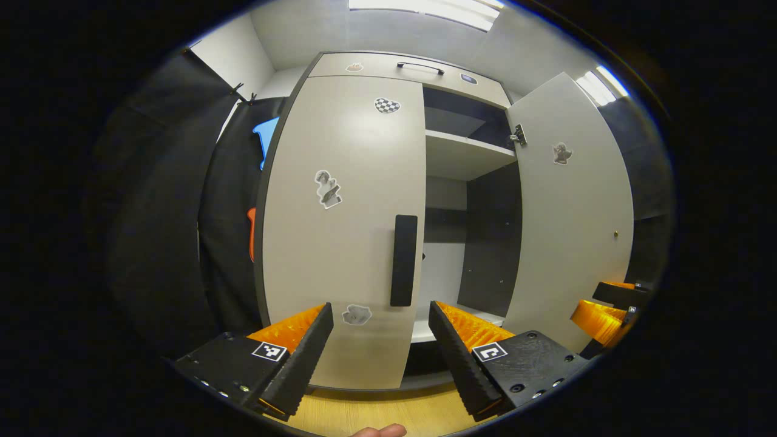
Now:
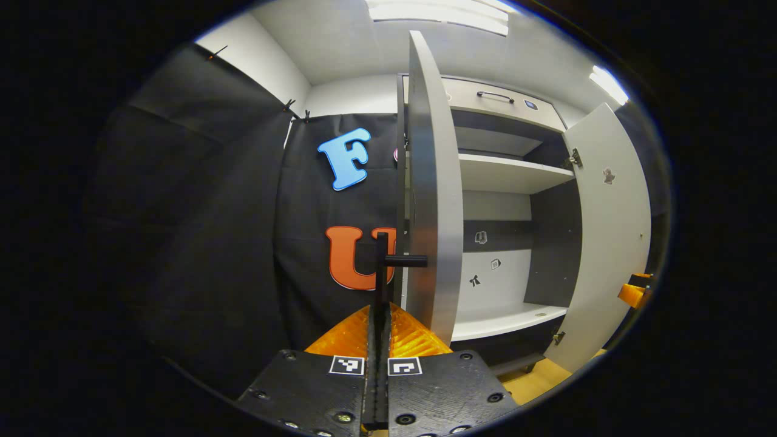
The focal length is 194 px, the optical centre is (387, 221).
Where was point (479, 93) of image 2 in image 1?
[400, 64]
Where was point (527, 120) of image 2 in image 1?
[461, 92]
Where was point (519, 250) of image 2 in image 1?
[450, 244]
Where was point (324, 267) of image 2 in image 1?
[244, 249]
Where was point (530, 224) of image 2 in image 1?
[464, 214]
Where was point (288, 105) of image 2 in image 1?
[235, 89]
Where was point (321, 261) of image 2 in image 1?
[242, 242]
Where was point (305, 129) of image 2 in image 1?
[247, 111]
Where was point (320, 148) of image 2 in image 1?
[255, 129]
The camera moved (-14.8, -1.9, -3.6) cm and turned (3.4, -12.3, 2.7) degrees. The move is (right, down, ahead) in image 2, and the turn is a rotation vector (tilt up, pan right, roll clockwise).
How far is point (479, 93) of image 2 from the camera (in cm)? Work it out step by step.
Match in image 1: (400, 64)
Lens distortion: too large to triangulate
Estimated depth: about 33.1 cm
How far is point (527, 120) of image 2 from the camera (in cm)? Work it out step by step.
Match in image 1: (461, 92)
Lens distortion: too large to triangulate
Estimated depth: about 32.1 cm
